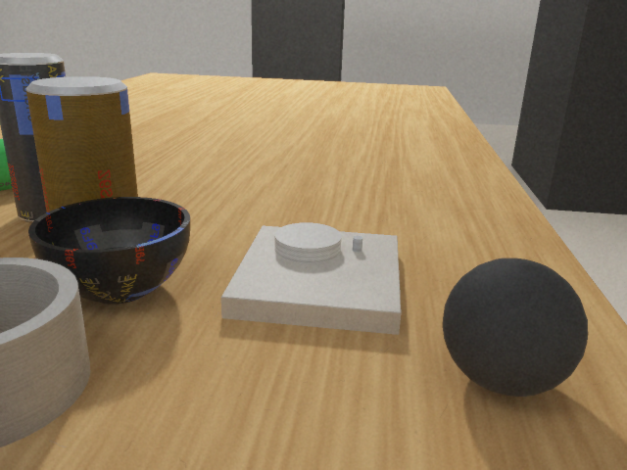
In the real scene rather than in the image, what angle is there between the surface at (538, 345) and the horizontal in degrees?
approximately 75°

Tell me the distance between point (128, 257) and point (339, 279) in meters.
approximately 0.129 m

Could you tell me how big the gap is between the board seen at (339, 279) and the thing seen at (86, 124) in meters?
approximately 0.094 m

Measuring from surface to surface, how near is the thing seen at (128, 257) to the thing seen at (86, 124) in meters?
approximately 0.010 m

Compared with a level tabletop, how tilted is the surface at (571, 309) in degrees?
approximately 50°

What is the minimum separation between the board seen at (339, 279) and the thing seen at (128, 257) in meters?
approximately 0.033 m

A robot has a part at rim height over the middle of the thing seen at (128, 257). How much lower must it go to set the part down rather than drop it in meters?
approximately 0.045 m

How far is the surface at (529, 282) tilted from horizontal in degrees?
approximately 23°

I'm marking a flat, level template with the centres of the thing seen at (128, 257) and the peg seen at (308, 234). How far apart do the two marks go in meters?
approximately 0.128 m

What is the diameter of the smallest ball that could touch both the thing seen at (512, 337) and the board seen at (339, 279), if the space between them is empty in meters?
approximately 0.032 m

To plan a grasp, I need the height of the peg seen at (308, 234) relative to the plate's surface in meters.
approximately 0.011 m

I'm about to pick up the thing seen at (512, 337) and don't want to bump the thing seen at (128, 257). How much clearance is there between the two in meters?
approximately 0.159 m

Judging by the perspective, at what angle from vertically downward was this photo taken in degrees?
approximately 67°

